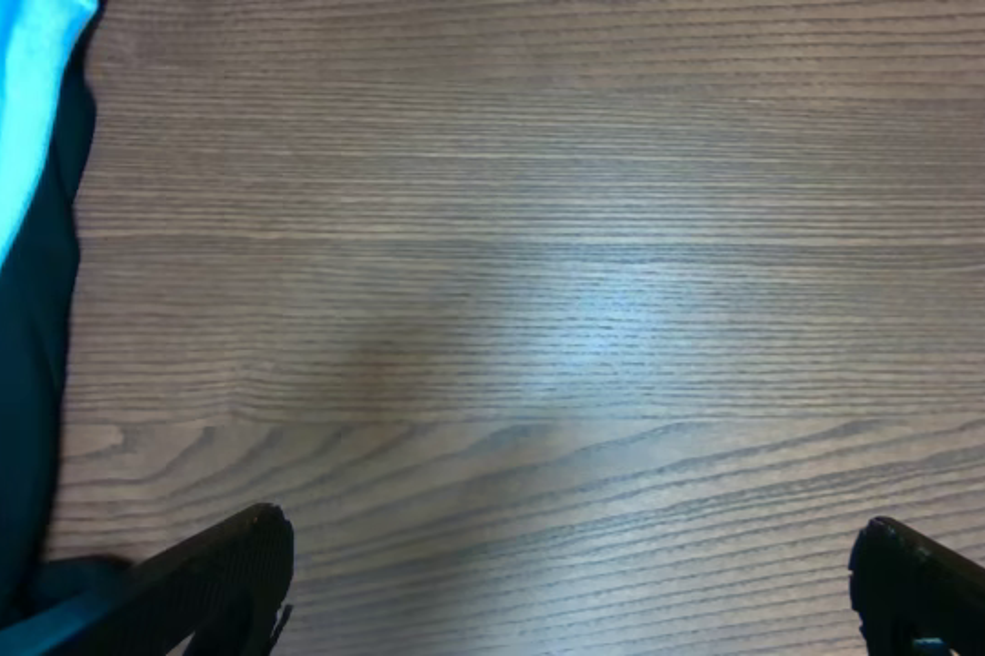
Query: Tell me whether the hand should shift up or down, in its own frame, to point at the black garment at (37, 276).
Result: You'd move down.
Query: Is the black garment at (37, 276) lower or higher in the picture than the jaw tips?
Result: In the picture, the black garment at (37, 276) appears higher than the jaw tips.
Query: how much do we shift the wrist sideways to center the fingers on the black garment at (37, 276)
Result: 23.9 cm to the left, approximately.
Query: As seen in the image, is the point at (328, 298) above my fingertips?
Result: Yes.
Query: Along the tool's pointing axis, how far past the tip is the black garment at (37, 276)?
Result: 17.3 cm along the approach axis.
